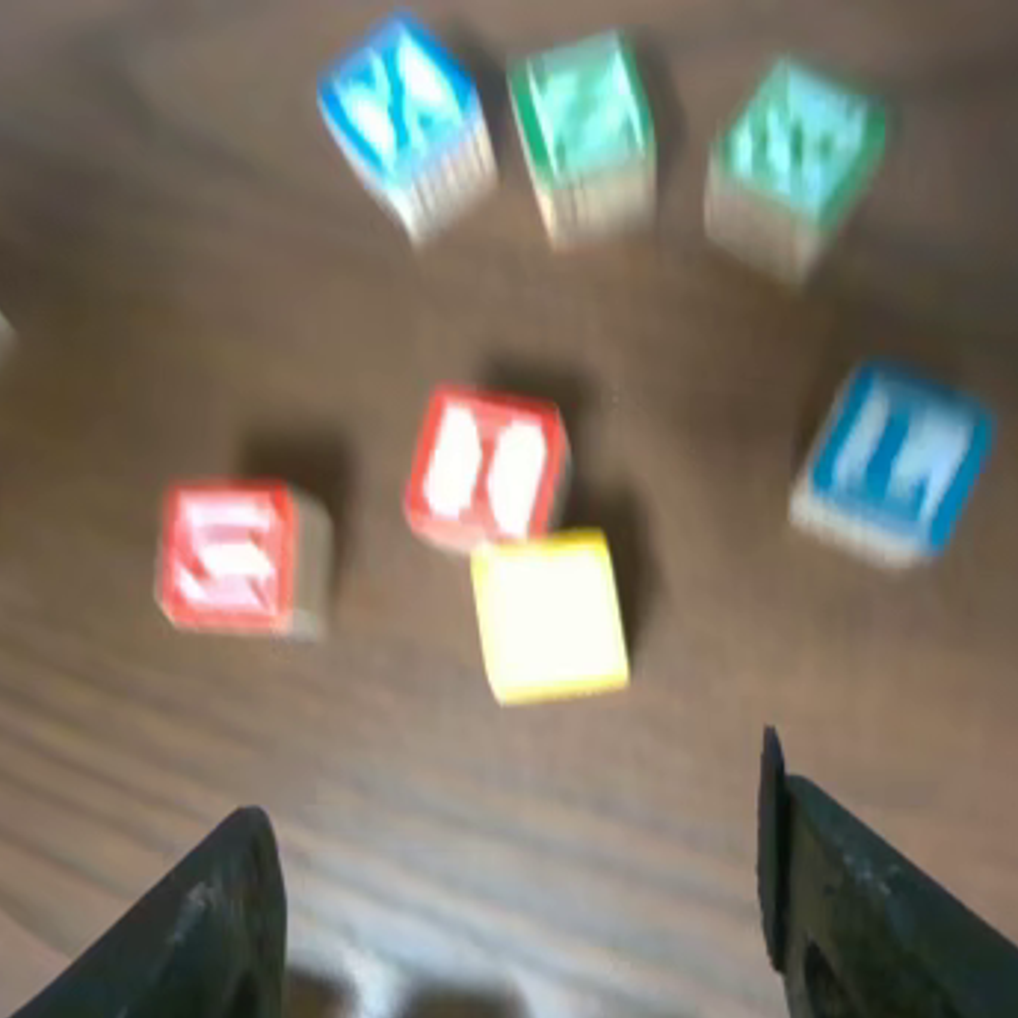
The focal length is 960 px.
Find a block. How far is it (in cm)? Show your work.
Pixel: (398, 93)
Endpoints: (356, 174), (469, 79)
Apparent size = sqrt((469 - 356)**2 + (174 - 79)**2) = 148 px
Actual size ~ 3.5 cm
Distance = focal length * actual size / apparent size = 960 * 3.5 / 148 = 22.7 cm
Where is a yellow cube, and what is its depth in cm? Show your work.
Pixel: (543, 578)
Endpoints: (536, 543), (562, 697)
Apparent size = sqrt((562 - 536)**2 + (697 - 543)**2) = 156 px
Actual size ~ 3.4 cm
Distance = focal length * actual size / apparent size = 960 * 3.4 / 156 = 20.9 cm
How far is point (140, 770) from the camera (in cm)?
24.9
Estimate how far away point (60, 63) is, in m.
0.284
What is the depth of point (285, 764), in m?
0.243
